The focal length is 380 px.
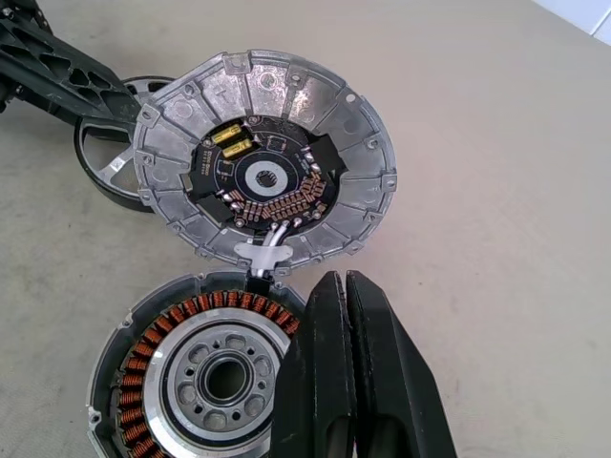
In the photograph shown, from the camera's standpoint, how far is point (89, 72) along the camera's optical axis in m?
0.186

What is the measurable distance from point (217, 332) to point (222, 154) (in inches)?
2.66

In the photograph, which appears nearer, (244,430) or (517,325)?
(244,430)

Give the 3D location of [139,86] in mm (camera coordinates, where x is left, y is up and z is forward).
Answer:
(94, 83, 219)

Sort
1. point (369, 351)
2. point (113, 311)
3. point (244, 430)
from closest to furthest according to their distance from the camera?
1. point (369, 351)
2. point (244, 430)
3. point (113, 311)

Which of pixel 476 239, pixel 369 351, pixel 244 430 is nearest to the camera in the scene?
pixel 369 351

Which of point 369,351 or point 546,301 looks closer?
point 369,351

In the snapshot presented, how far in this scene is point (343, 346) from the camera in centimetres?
7.0

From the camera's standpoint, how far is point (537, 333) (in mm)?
194

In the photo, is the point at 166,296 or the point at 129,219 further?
the point at 129,219

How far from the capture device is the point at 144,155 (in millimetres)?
125

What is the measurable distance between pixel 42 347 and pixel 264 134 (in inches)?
5.13

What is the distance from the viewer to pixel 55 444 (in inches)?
5.44

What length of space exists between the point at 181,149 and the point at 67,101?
98mm

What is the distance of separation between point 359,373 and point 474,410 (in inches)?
5.10

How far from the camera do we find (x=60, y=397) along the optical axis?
14.7 centimetres

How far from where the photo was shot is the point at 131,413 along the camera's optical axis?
12.7 centimetres

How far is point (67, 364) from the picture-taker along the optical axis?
0.154 metres

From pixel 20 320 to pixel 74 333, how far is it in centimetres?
2.5

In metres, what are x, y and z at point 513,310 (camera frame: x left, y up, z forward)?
(-0.114, -0.044, 0.201)

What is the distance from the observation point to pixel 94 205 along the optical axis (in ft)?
0.666

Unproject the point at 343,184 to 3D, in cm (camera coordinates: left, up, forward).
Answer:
(-1.5, 1.6, 13.3)
